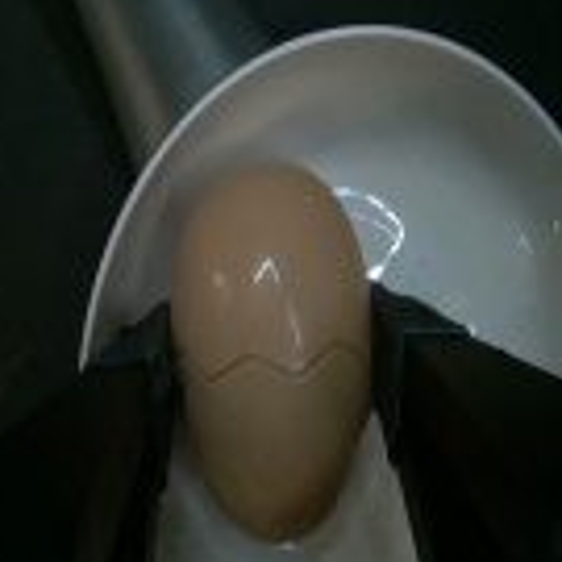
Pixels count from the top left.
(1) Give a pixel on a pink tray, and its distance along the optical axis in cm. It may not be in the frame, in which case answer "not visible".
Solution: not visible
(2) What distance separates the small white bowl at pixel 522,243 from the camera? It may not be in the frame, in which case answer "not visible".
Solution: ~15.2 centimetres
